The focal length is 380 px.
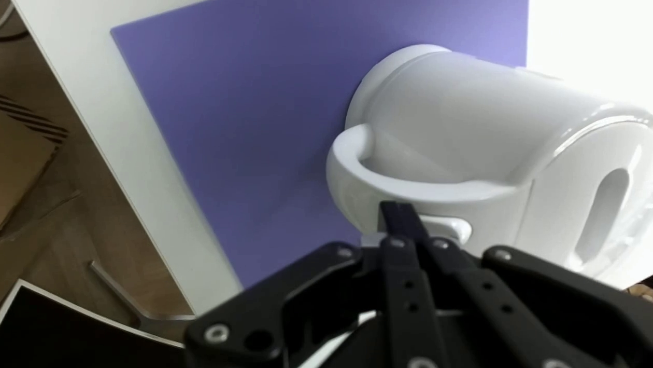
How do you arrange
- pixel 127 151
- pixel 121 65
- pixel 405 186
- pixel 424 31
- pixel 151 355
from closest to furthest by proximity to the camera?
pixel 405 186, pixel 121 65, pixel 127 151, pixel 424 31, pixel 151 355

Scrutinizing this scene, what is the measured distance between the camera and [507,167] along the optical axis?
177 mm

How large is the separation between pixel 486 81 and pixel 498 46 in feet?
0.513

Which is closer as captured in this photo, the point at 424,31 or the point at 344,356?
the point at 344,356

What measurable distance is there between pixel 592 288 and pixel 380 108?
197 millimetres

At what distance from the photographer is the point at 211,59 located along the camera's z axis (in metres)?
0.273

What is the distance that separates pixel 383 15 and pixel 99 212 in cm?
97.0

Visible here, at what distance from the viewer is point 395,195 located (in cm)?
17.5

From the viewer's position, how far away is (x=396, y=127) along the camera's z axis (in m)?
0.255

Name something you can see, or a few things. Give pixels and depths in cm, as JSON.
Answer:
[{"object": "small raised switch", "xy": [452, 228], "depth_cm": 16.7}]

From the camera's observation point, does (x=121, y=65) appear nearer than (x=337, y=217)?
Yes

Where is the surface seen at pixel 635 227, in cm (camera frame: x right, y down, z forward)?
(16.9, 2.4, 20.7)

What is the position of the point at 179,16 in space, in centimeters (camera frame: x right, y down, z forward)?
(-9.8, -11.2, 25.5)

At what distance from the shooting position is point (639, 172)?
188 mm

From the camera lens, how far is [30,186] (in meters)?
0.606

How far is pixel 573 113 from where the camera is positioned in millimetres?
171

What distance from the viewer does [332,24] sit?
0.947 feet

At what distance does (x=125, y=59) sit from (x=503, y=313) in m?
0.269
